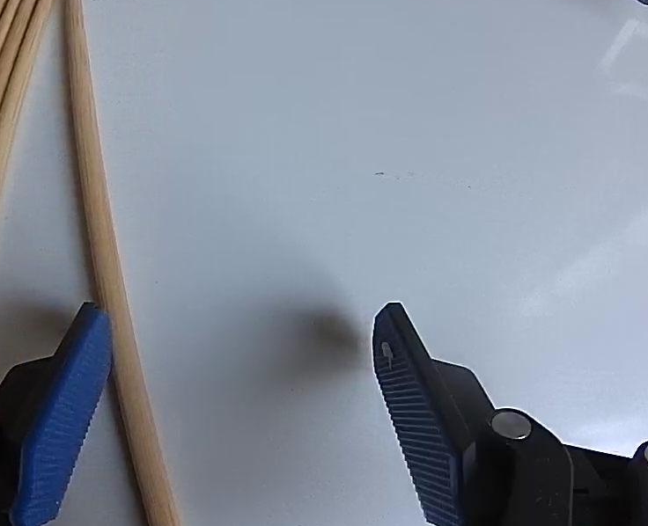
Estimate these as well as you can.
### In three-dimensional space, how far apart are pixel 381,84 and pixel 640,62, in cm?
11.6 cm

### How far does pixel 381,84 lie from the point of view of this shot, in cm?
15.9 cm

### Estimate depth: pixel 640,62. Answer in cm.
17.9 cm

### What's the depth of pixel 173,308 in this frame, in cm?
12.9 cm

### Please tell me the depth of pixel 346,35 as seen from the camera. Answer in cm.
16.4 cm

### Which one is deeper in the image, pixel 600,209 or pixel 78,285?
pixel 600,209

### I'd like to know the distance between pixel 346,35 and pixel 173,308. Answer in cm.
10.2 cm

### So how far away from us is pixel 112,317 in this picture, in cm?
12.5 cm

